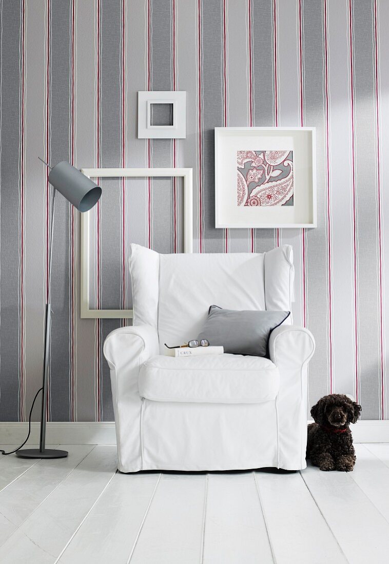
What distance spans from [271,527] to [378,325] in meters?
1.61

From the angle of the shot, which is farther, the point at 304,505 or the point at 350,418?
the point at 350,418

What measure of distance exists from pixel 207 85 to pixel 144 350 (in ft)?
5.35

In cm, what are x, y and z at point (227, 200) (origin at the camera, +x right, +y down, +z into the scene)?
(19, -47, 294)

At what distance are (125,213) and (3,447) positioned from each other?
1.44 m

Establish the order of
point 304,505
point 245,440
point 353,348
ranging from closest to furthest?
point 304,505 < point 245,440 < point 353,348

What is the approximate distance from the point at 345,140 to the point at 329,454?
1720mm

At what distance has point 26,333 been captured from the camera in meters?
2.91

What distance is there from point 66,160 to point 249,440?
6.02 feet

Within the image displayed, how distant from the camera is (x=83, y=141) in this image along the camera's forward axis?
116 inches

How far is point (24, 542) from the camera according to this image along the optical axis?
148 cm

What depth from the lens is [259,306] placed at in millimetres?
2670

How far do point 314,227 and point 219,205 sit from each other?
1.80 feet

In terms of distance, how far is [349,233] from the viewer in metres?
2.91

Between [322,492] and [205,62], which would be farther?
[205,62]

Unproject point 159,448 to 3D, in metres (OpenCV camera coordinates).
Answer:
(-0.15, 0.70, 2.15)

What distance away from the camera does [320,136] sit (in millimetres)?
2938

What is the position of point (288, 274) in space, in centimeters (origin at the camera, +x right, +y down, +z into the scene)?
(47, -4, 261)

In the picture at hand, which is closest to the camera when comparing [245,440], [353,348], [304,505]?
[304,505]

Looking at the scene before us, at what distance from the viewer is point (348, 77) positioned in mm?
2943

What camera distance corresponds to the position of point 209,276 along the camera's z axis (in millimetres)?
2713

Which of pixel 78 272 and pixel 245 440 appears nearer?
pixel 245 440

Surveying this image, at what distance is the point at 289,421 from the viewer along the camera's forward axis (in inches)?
85.1
